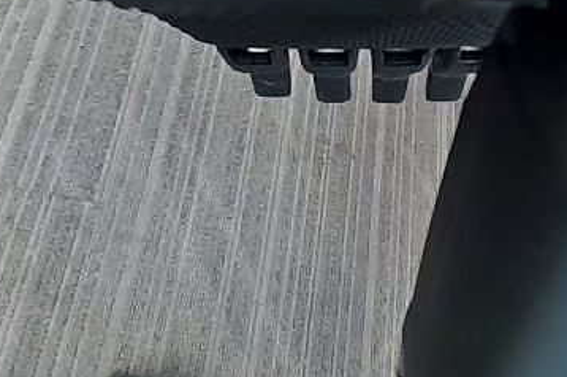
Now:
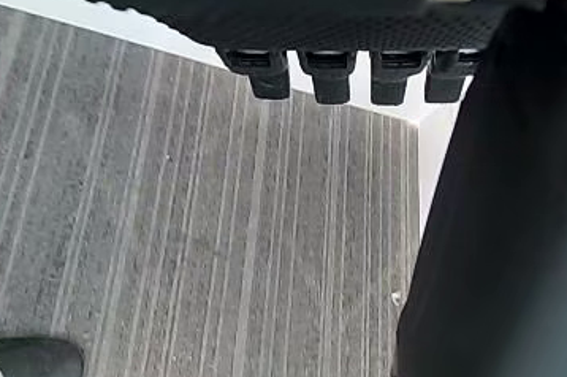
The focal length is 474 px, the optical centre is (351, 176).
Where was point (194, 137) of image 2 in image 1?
hidden
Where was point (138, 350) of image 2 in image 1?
[298, 222]
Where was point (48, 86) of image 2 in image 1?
hidden
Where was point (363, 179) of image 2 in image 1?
hidden
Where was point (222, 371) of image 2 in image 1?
[361, 249]
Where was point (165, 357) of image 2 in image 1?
[318, 231]
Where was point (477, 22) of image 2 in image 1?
on the gripper
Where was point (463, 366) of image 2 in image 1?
on the gripper
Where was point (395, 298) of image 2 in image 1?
hidden
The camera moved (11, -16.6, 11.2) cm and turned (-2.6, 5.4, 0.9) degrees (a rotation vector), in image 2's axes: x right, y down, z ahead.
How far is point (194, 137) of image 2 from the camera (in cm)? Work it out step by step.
Match in image 1: hidden, so can't triangulate
Depth by eye ≈ 65.6 cm
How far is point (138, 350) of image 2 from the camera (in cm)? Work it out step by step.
Match in image 1: (298, 222)
Lens distortion: small
Corrected for the turn = (298, 222) rotated by (2.6, -5.4, -0.9) degrees = (253, 202)
Disparity in y = 202 - 350 = -148 px
Pixels from centre = 202 - 176 = 26 px
Depth = (focal length * move down - pixels from centre * move ahead) / disparity = (474 * (-16.6) - 26 * 11.2) / (-148) = (-7868.4 - 291.2) / (-148) = -8159.6 / (-148) = 55.1 cm
